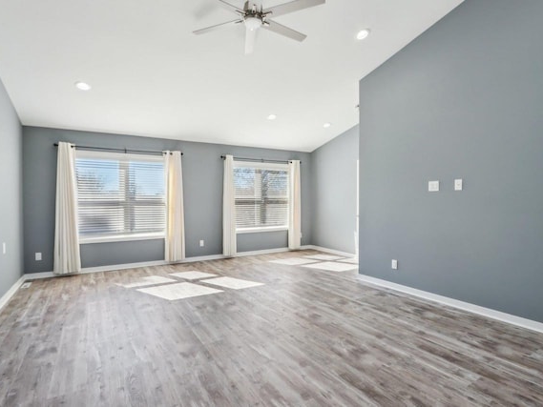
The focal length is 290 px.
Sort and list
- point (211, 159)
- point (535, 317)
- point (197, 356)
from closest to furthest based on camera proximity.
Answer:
point (197, 356) → point (535, 317) → point (211, 159)

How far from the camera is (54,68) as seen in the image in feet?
11.0

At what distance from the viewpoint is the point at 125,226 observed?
17.6 ft

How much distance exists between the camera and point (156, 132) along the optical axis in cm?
540

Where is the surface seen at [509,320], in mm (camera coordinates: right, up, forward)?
(2349, -1160, 2919)

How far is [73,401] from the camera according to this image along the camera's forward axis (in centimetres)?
174

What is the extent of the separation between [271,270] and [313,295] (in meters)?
1.50

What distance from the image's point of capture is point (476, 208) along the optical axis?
3187 mm

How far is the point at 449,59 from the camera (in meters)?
3.41

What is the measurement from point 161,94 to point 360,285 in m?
3.93

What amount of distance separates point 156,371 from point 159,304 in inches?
57.7

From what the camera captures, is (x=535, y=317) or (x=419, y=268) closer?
(x=535, y=317)

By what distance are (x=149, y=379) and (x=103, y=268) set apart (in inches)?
149

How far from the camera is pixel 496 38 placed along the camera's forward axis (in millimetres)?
3033

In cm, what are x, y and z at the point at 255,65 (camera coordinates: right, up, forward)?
(-21, 179, 378)

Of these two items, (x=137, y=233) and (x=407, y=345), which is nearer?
(x=407, y=345)

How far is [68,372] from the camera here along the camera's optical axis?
6.77ft

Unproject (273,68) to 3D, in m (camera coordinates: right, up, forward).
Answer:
(0.02, 1.80, 3.88)

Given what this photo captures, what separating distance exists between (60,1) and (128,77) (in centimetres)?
116

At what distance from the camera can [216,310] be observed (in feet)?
10.7

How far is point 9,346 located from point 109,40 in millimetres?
3018

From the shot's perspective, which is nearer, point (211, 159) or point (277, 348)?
point (277, 348)

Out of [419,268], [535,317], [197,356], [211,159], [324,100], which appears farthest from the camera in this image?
[211,159]
